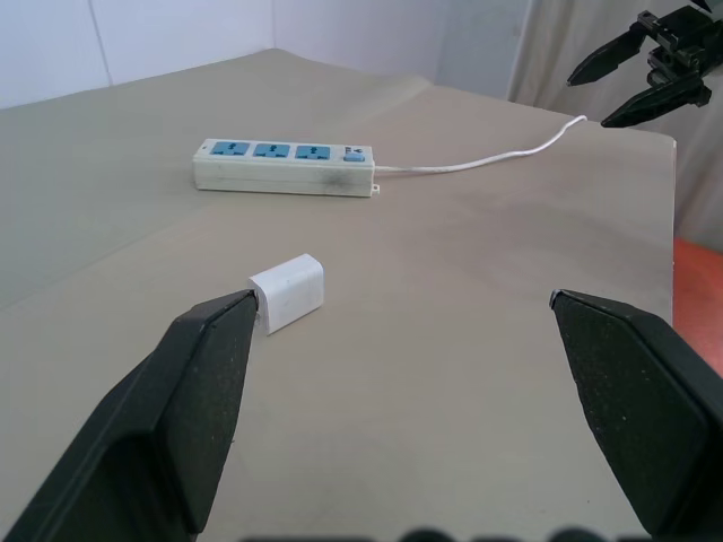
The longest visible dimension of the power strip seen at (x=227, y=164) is 17.0 cm.
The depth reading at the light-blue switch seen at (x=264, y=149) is 43.5 cm.
